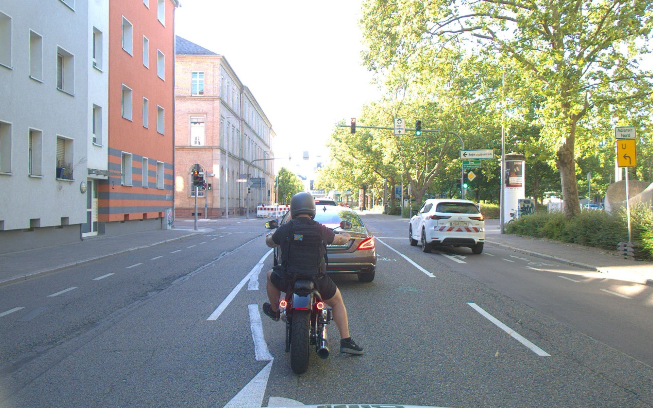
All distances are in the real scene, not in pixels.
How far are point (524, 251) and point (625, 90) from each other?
31.4 feet

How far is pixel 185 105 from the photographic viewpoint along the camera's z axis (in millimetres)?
48129

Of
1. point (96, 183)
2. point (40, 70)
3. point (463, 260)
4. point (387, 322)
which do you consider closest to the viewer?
point (387, 322)

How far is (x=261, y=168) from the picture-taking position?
261 feet

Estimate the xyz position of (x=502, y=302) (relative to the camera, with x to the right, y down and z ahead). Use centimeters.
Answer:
(271, 154, 872)

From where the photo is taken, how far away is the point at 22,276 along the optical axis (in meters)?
11.4

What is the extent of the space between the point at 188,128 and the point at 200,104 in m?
2.19

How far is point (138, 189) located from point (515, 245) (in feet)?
54.2

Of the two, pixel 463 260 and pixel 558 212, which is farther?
pixel 558 212

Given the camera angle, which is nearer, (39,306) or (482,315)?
(482,315)

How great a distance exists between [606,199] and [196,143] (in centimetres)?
3739

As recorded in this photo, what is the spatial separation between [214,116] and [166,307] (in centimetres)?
4155

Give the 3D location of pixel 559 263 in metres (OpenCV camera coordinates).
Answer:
(6.23, 1.64, 15.04)

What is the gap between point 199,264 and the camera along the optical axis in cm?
1401

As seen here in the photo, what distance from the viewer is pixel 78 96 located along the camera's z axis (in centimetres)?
1899

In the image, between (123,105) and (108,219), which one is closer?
(108,219)

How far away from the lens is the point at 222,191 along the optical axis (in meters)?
50.6

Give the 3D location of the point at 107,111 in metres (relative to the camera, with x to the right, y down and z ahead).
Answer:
(-8.88, -3.37, 21.71)

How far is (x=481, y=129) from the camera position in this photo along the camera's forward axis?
5102 centimetres

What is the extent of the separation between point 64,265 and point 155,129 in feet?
50.8

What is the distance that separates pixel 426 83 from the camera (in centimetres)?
2399

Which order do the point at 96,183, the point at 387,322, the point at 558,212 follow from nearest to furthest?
the point at 387,322, the point at 96,183, the point at 558,212

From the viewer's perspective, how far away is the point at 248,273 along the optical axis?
1207 cm
